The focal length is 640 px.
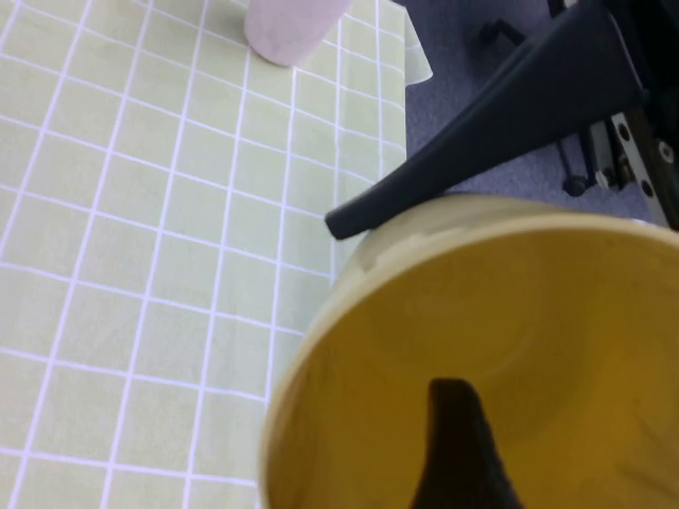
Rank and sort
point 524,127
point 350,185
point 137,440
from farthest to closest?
point 350,185 > point 137,440 > point 524,127

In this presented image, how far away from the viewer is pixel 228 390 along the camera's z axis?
0.33m

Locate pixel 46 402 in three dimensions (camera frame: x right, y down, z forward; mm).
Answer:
(-132, 64, 292)

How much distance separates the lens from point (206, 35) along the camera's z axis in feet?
1.52

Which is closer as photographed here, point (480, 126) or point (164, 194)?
point (480, 126)

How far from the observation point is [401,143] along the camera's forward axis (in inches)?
19.73

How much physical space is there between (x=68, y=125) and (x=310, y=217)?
0.499 feet

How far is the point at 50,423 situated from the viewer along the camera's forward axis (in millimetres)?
288

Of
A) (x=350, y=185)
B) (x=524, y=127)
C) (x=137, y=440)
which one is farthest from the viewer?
(x=350, y=185)

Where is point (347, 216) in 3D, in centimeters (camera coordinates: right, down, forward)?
(0.1, -1.0, 14.7)

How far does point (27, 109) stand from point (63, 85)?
3.0 cm

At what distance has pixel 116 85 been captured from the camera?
403 mm

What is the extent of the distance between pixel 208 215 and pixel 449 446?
315mm

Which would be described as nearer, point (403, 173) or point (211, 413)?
point (403, 173)

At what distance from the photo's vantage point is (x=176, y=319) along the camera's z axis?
341 millimetres

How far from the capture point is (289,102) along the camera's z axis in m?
0.47

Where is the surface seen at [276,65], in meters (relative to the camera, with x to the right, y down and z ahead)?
(-0.049, -0.146, 0.482)

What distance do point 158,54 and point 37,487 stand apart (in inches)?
11.12

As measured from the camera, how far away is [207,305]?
1.160ft

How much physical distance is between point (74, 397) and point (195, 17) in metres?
0.29

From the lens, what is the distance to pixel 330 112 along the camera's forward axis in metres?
0.48

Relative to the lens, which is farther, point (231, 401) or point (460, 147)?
point (231, 401)

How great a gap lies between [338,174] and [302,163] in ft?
0.09
